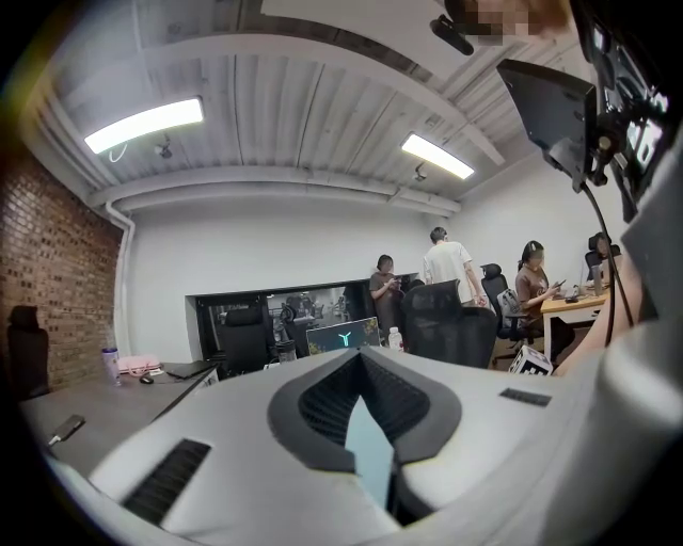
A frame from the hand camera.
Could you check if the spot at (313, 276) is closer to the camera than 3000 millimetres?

yes

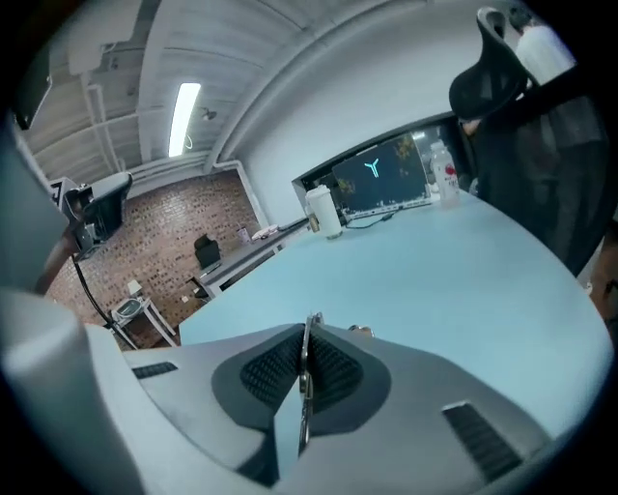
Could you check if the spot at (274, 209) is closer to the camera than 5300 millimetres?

yes

